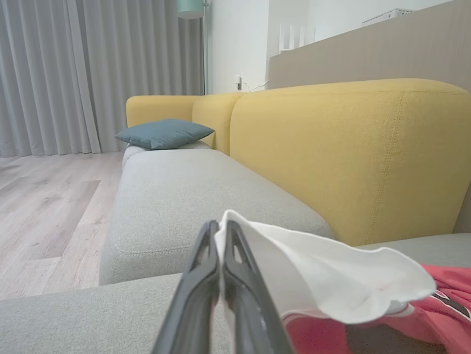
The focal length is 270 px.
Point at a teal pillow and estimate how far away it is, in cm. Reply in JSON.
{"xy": [164, 133], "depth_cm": 162.5}
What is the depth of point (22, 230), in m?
1.364
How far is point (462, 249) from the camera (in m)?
0.479
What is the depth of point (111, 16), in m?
2.992
